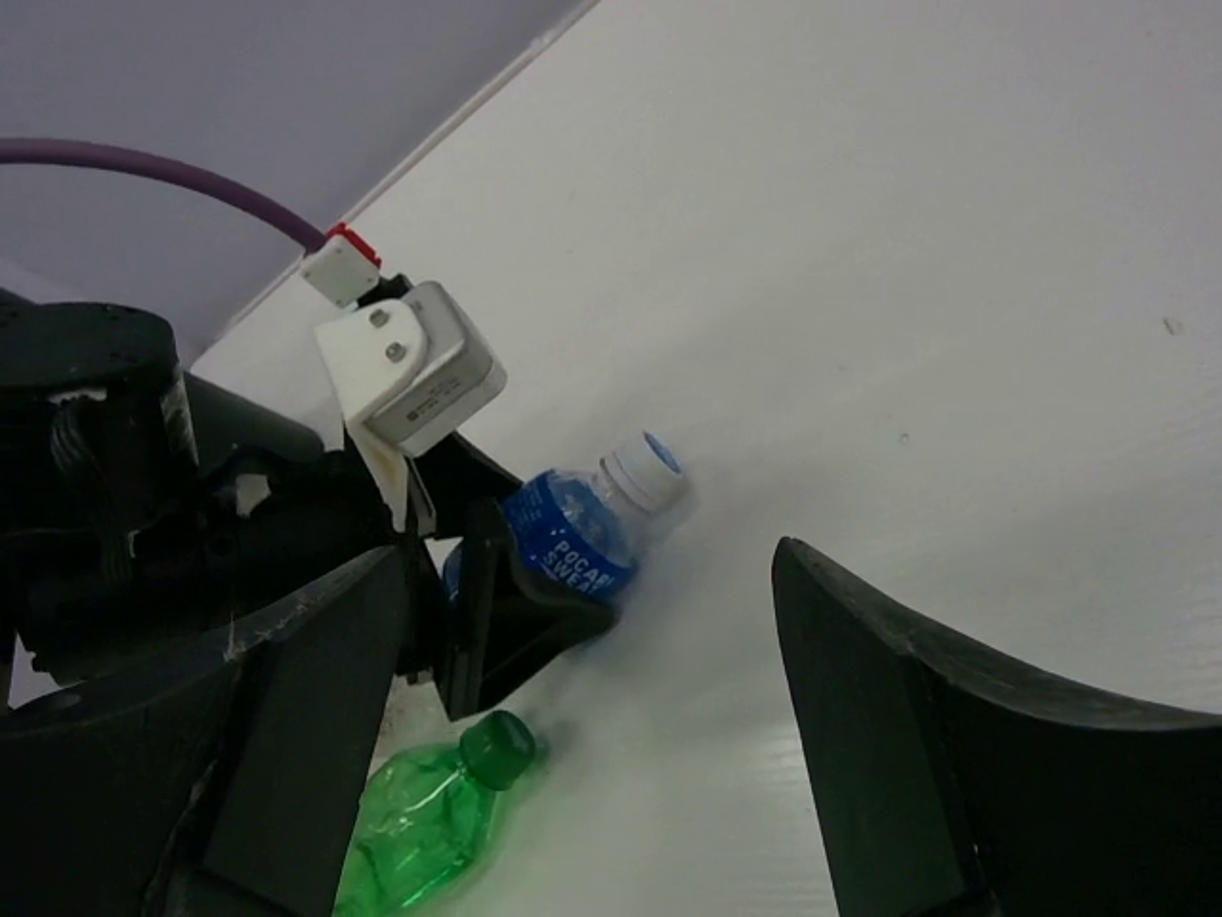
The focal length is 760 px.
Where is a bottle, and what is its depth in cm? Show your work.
Location: (579, 524)
Edge pixels: (585, 472), (627, 580)
Apparent size = sqrt((627 - 585)^2 + (580 - 472)^2) = 116 px
Physical size: about 5.2 cm
Distance = focal length * physical size / apparent size = 760 * 5.2 / 116 = 34.1 cm
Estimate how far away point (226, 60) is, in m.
0.654
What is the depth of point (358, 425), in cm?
22.3
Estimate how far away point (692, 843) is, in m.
0.288
